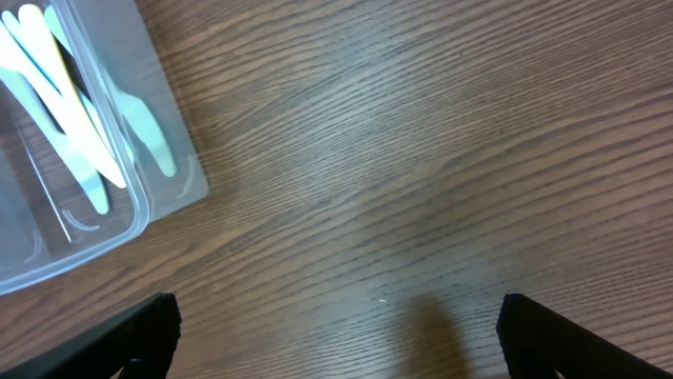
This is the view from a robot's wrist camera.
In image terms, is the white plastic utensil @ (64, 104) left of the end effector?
yep
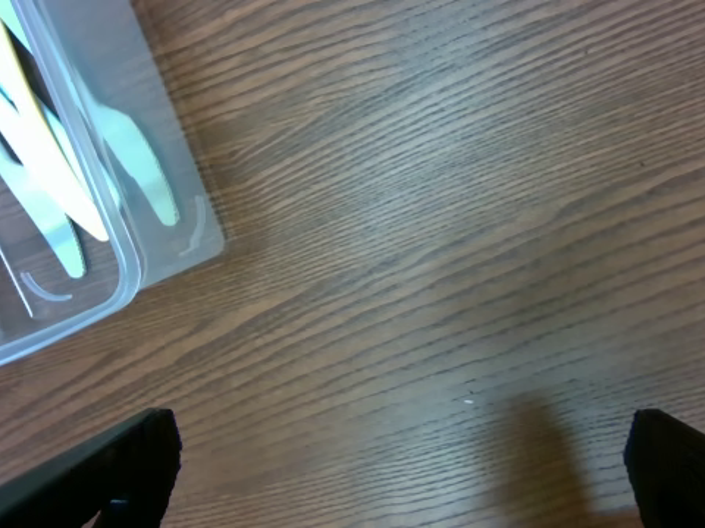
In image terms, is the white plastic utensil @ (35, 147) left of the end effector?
yep
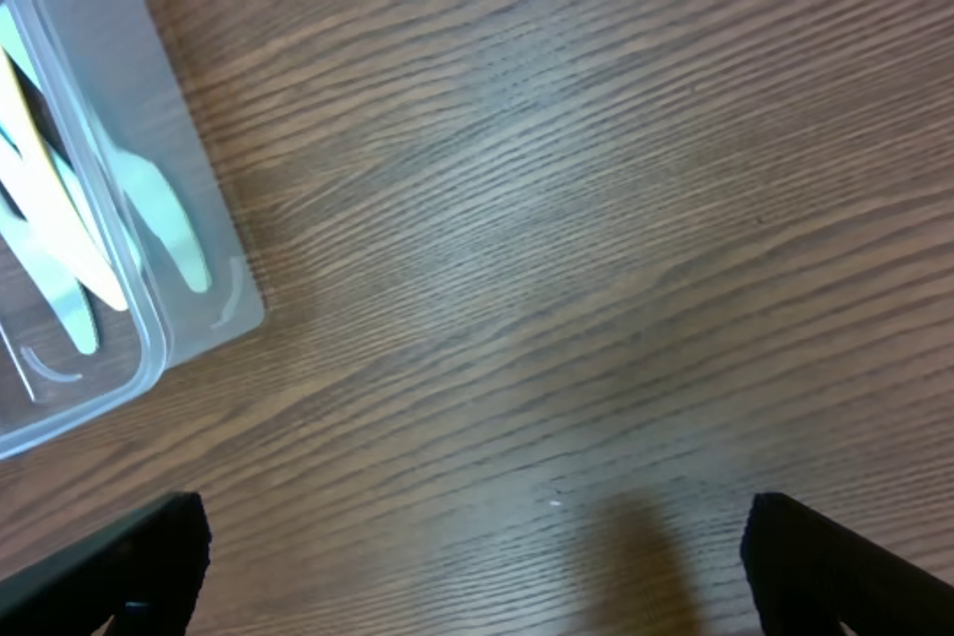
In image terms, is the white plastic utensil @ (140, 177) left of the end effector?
yep
